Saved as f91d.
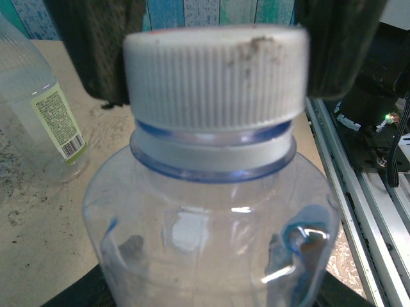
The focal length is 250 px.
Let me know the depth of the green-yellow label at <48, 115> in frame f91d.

23.5 centimeters

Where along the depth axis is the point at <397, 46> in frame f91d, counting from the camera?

26.3 centimeters

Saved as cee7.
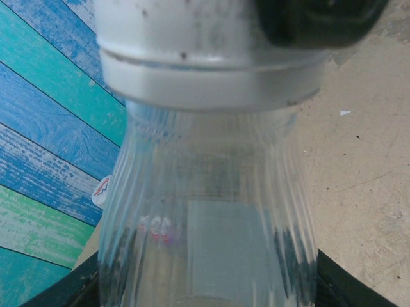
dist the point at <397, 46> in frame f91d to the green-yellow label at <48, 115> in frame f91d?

36.3 centimeters

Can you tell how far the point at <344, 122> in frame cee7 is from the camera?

33.6 centimeters

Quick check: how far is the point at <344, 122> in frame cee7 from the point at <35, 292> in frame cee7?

62.8 centimeters

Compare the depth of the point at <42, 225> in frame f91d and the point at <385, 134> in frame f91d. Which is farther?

the point at <385, 134> in frame f91d

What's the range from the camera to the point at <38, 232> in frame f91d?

25.6 centimeters

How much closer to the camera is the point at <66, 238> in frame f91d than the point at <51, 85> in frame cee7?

26.7 centimeters

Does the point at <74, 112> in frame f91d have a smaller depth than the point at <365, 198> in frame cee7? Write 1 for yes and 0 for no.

0

